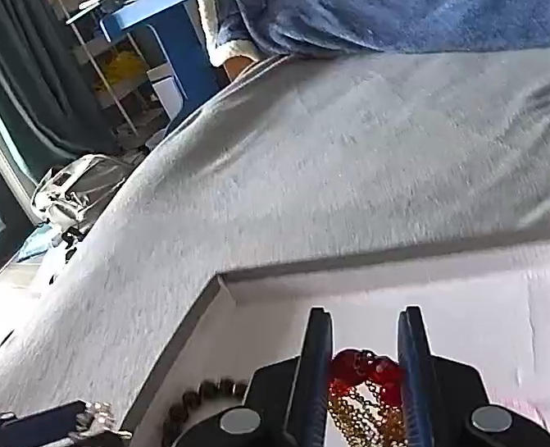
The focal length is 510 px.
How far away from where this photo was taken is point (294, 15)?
0.948 metres

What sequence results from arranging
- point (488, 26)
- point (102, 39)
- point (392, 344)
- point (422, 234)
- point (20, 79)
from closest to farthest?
point (392, 344), point (422, 234), point (488, 26), point (20, 79), point (102, 39)

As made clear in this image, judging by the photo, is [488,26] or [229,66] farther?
[229,66]

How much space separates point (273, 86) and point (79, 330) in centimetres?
56.8

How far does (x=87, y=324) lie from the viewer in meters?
0.507

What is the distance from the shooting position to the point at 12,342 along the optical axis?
0.534 metres

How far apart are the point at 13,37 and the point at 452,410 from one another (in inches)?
83.69

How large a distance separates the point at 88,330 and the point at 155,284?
8.9 centimetres

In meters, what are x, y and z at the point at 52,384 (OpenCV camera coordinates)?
(-0.224, 0.156, 0.446)

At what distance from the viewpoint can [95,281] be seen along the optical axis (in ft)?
1.888

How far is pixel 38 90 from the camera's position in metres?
1.851

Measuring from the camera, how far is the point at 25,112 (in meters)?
1.793

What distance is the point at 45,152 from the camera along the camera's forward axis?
6.211ft

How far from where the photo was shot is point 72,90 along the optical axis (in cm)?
200.1

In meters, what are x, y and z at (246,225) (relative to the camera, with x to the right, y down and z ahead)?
(-0.031, 0.003, 0.550)

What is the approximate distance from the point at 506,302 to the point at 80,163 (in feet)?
5.774

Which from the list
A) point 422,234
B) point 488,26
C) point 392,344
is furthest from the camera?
point 488,26

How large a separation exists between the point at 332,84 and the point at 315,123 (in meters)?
0.164

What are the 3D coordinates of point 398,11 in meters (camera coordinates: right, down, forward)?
(0.215, -0.386, 0.840)

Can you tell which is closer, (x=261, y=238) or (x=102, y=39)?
(x=261, y=238)

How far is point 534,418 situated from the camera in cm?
22.1

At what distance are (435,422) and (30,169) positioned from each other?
207.6 cm

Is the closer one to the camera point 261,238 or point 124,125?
point 261,238
